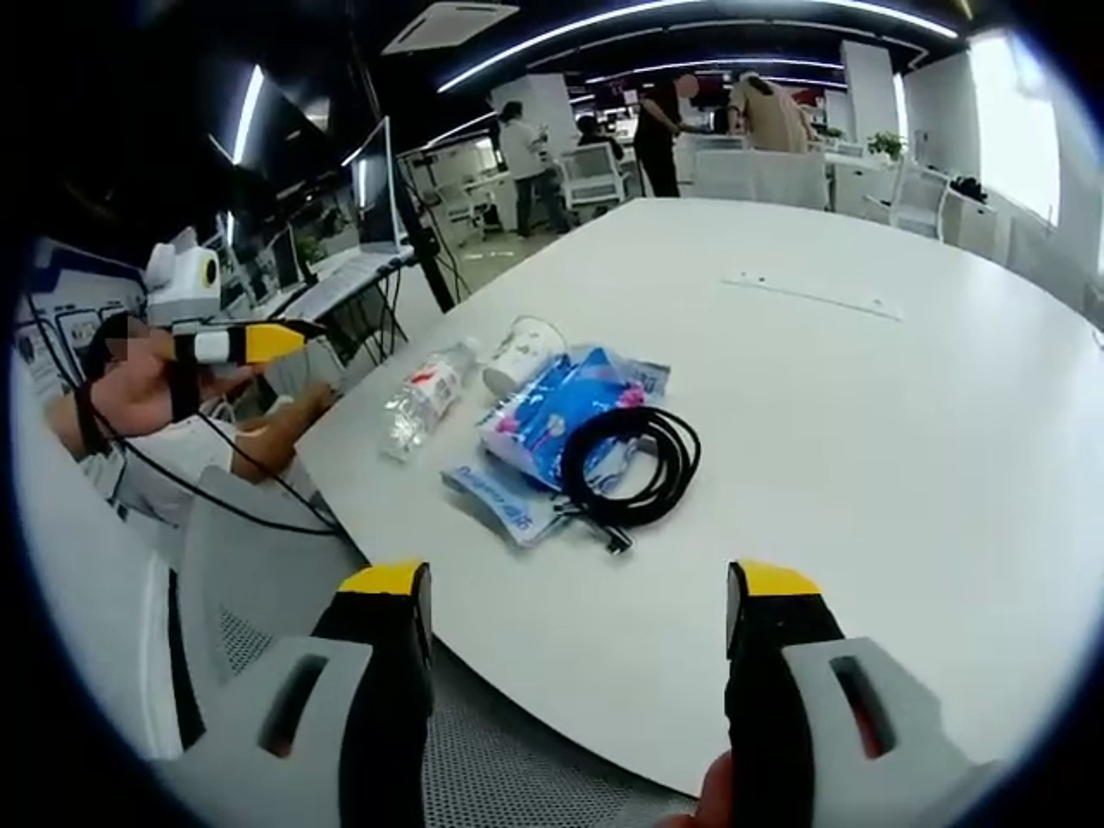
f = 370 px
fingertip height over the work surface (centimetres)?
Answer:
12
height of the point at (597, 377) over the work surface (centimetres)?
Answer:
4
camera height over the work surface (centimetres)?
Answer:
25
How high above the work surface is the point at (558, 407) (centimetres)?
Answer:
4
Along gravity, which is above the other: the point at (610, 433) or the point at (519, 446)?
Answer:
point at (519, 446)
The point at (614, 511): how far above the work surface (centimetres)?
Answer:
2
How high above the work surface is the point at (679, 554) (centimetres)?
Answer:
0
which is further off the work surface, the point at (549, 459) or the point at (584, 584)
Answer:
point at (549, 459)
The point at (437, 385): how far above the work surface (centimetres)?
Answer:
4
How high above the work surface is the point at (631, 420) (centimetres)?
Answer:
2
